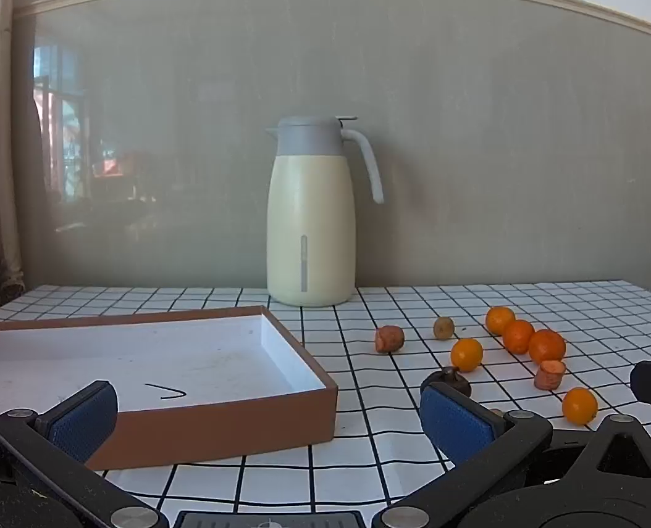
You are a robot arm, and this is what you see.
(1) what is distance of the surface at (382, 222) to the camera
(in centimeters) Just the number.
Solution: 78.9
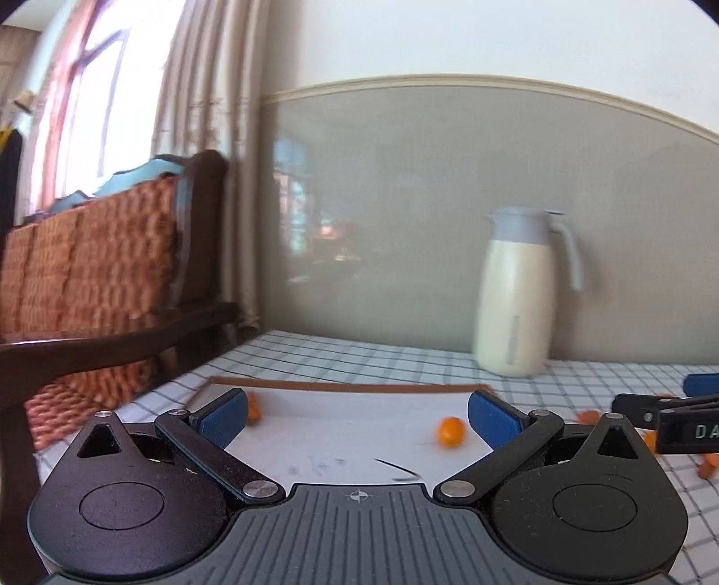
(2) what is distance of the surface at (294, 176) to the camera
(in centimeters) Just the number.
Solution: 69.3
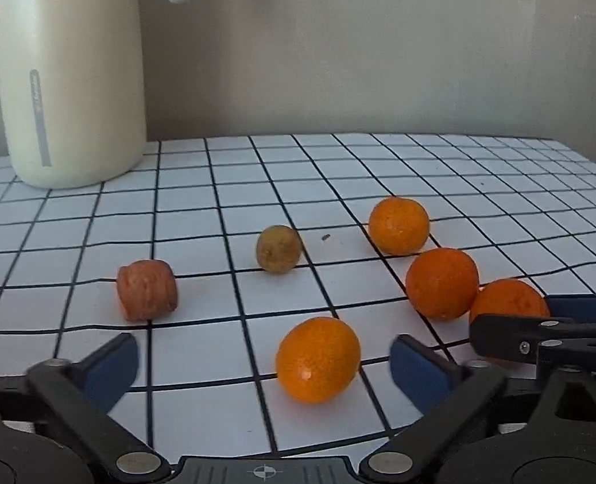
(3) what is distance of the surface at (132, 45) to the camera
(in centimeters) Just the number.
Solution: 31.1
